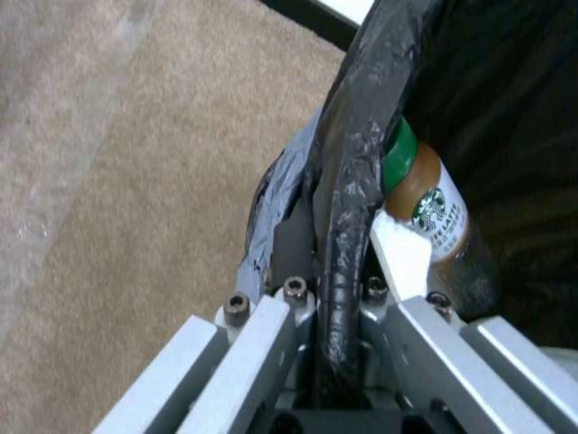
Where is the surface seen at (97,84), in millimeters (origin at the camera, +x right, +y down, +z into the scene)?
(-290, -149, 441)

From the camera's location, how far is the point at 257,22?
0.58 m

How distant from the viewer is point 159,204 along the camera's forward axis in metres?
0.42

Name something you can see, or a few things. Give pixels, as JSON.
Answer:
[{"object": "green-capped coffee bottle", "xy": [430, 207]}, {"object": "black bag", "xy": [354, 120]}]

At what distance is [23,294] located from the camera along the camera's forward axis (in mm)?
341

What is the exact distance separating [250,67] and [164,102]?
164mm

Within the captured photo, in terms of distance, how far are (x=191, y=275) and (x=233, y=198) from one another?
0.11 metres

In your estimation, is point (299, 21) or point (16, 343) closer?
point (16, 343)

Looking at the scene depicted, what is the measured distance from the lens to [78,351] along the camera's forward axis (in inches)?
13.47

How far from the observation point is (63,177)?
390 mm

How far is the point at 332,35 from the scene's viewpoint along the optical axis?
617 mm

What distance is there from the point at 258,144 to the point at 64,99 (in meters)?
0.28

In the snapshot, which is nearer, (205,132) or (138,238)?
(138,238)

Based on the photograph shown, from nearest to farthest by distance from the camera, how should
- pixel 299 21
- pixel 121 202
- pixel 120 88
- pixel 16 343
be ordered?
pixel 16 343 → pixel 121 202 → pixel 120 88 → pixel 299 21

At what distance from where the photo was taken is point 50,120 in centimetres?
40.5

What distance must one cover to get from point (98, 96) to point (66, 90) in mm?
41

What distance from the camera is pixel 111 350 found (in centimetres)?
35.2

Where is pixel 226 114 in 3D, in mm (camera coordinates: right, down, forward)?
(-106, -128, 497)
